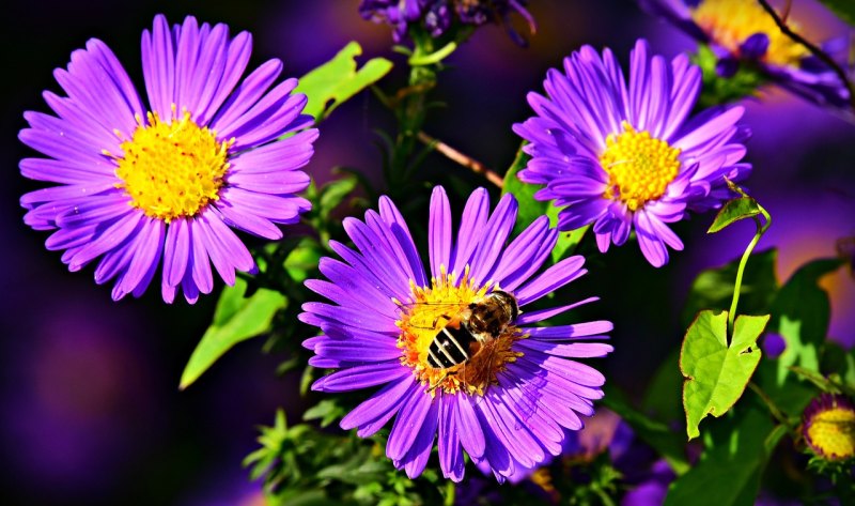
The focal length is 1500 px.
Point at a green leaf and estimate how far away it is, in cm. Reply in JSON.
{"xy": [717, 364], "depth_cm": 16.0}
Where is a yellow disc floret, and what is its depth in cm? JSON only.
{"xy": [437, 319], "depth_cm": 17.3}
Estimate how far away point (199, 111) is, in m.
0.18
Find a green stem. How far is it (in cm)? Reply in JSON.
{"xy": [745, 258], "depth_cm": 16.2}
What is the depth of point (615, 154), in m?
0.18
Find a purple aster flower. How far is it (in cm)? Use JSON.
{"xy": [454, 337], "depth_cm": 16.8}
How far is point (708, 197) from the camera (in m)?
0.17
